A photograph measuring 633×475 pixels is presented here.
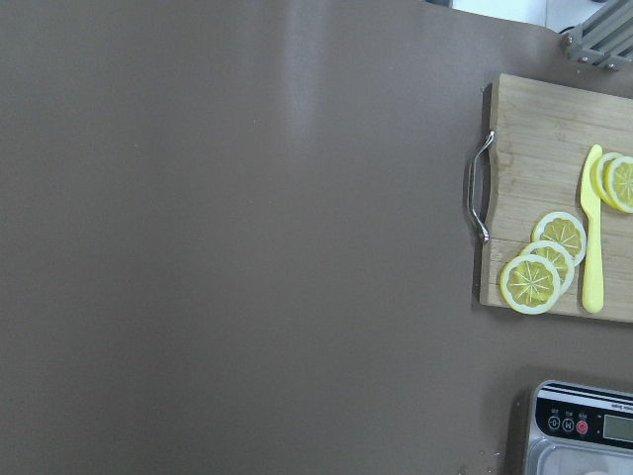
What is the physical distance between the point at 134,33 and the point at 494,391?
48.7cm

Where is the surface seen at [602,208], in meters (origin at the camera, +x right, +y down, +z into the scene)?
(0.290, -0.032, 0.466)

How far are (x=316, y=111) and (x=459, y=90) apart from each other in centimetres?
15.4

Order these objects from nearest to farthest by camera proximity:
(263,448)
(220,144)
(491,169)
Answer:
(263,448) → (220,144) → (491,169)

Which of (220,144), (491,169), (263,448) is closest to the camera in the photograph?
(263,448)

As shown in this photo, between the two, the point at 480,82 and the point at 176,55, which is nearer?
the point at 176,55

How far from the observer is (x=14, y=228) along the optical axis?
400 millimetres

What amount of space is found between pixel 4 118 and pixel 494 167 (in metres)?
0.46

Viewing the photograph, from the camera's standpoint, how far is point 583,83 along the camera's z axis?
498mm

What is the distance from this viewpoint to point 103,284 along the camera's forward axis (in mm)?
405

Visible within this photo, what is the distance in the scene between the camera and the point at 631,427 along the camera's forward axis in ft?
1.43

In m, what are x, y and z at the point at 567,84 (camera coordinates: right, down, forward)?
(0.270, -0.168, 0.496)

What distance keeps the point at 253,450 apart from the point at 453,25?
468 mm

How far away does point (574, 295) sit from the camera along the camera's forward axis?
450 millimetres

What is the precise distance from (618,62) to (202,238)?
0.47 m

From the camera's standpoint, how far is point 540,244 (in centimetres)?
44.3

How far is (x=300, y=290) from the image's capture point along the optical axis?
0.43 metres

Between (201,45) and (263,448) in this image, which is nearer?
(263,448)

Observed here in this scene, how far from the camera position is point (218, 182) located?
43.2 centimetres

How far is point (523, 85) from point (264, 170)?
281mm

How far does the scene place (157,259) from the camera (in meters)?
0.41

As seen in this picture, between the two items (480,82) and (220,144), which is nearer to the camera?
(220,144)

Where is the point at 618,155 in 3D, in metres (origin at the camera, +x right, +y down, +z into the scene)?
(0.310, -0.087, 0.470)
